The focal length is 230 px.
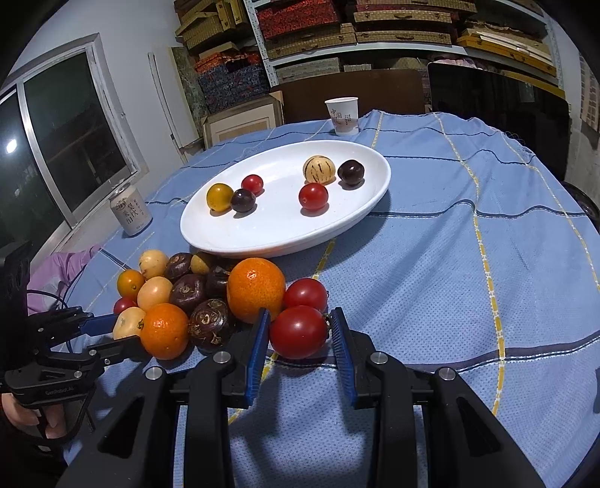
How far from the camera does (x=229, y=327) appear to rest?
0.156 m

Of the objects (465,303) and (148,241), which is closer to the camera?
(465,303)

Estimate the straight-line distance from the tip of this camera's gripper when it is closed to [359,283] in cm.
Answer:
6.5

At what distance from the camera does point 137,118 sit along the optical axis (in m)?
0.983

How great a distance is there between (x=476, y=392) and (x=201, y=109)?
197.4 cm

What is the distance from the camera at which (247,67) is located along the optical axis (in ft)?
3.739

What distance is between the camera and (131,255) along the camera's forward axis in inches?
12.10

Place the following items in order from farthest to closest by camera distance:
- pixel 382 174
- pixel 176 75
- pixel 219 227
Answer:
pixel 176 75 → pixel 219 227 → pixel 382 174

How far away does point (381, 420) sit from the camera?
0.166 ft

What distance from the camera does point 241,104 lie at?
4.184ft

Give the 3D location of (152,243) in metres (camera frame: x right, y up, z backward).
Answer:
(-0.226, 0.018, -0.297)

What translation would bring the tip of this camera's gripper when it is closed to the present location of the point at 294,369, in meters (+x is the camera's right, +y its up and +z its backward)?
(-0.005, -0.036, -0.006)

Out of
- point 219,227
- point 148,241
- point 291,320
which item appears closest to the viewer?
point 291,320

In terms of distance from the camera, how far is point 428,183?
25.2 centimetres

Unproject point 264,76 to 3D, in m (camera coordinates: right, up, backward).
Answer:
(-0.244, 1.178, -1.163)

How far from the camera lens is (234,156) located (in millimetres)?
527

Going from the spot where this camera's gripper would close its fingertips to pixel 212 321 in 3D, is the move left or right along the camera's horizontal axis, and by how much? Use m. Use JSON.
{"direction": "left", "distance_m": 0.065}

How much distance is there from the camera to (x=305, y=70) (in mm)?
1053

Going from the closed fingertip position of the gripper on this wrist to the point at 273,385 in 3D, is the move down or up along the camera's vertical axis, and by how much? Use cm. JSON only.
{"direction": "down", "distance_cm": 4.6}

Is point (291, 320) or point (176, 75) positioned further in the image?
point (176, 75)

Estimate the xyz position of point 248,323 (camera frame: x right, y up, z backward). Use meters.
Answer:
(-0.036, -0.046, -0.152)

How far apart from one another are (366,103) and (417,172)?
1.080 meters

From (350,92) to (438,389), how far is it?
1.387m

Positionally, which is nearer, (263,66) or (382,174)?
(382,174)

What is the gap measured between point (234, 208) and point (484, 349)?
280 millimetres

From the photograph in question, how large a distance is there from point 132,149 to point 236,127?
0.714 metres

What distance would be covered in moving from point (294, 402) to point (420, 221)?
7.62 inches
